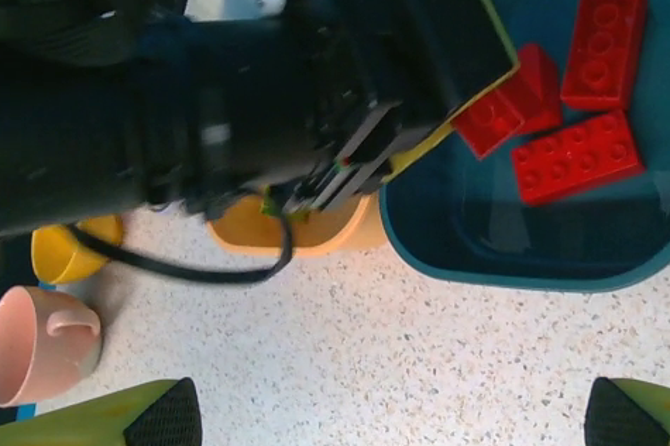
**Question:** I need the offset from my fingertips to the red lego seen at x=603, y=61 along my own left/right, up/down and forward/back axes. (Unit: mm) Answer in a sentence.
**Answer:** Reaching the red lego seen at x=603, y=61 means the fingers travel 114 millimeters right, 10 millimeters up and 227 millimeters forward.

